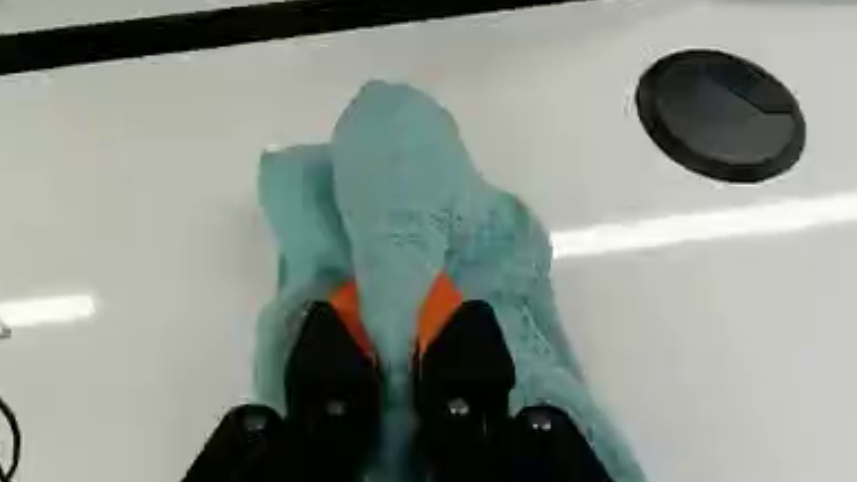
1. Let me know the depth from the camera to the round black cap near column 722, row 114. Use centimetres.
29.4 cm
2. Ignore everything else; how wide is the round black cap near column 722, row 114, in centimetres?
9.3 cm
